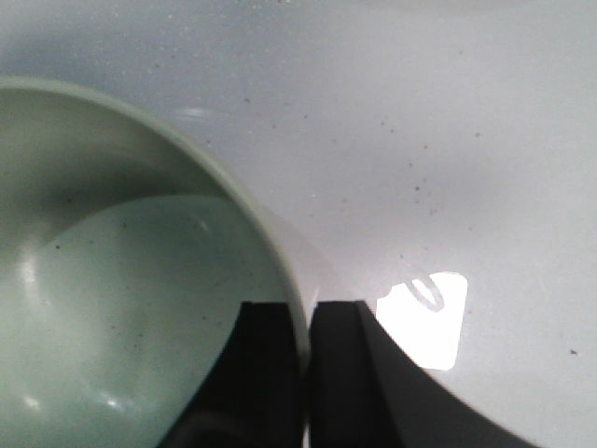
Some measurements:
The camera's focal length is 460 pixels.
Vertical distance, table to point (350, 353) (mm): 78
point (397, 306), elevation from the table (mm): 0
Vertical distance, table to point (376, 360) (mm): 84
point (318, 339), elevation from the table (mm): 73
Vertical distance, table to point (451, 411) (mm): 96
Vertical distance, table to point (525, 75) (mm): 0
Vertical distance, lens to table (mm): 164
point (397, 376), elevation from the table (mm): 88
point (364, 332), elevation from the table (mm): 73
